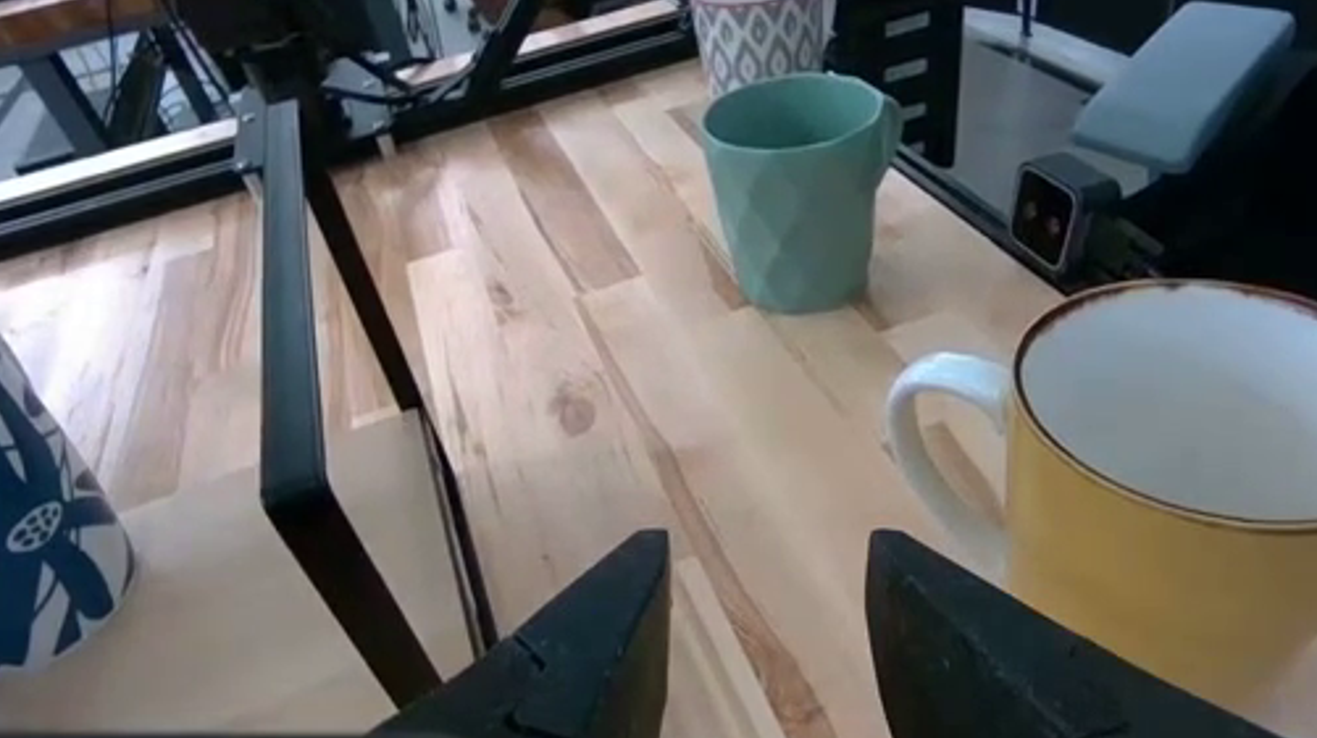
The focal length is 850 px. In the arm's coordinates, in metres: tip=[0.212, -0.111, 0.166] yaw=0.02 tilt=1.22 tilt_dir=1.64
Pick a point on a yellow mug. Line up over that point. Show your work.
Yellow mug: at (1231, 432)
Where the gripper would land: below the image
Offset right in the image ≈ 0.123 m
Offset up in the image ≈ 0.104 m
Image right, in the arm's axes = (cos(yaw), sin(yaw)) = (cos(0.02), sin(0.02)) = (1.000, 0.020)
Image up, in the arm's axes = (-sin(yaw), cos(yaw)) = (-0.020, 1.000)
Move = offset right · image right + offset up · image up = 0.123 · (1.000, 0.020) + 0.104 · (-0.020, 1.000) = (0.121, 0.106) m
Goal = tip + move = (0.212, -0.111) + (0.121, 0.106) = (0.333, -0.005) m
Distance to move = √(0.121² + 0.106²) = 0.161 m
Lined up before the move (within 0.02 m)? 0.161 ≥ 0.02, so no
